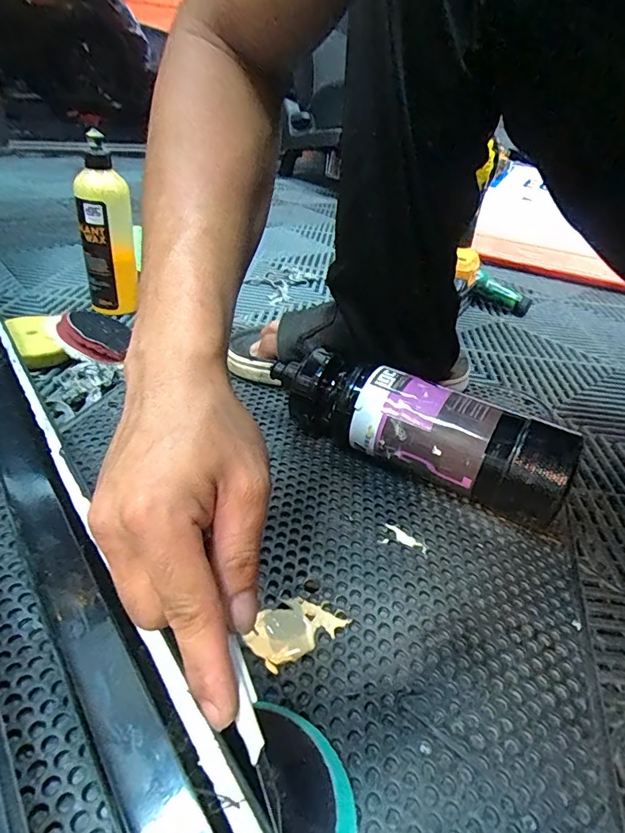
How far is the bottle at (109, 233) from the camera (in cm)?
62.6
